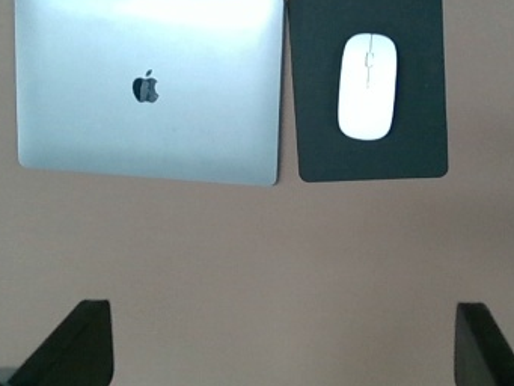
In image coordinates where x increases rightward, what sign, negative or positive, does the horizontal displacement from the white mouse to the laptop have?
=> Negative
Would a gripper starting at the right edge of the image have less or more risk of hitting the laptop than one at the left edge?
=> Less
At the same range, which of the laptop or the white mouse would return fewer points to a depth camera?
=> The white mouse
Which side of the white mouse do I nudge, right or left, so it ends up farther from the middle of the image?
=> Left
